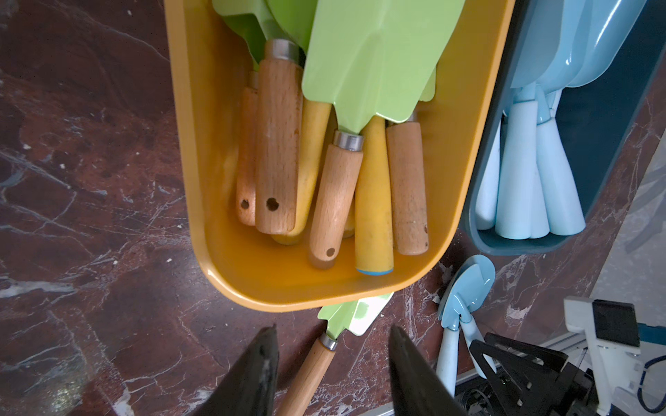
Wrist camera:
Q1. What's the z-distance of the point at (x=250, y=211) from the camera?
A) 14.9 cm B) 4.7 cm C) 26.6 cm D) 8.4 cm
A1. A

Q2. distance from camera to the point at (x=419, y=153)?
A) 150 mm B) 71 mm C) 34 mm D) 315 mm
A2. A

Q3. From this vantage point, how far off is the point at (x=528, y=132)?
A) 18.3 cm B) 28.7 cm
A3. A

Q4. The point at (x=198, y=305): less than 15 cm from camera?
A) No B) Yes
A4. A

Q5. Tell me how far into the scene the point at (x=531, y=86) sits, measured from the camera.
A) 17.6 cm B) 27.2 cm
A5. A

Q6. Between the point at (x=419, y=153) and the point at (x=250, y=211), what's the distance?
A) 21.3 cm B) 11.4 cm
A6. B

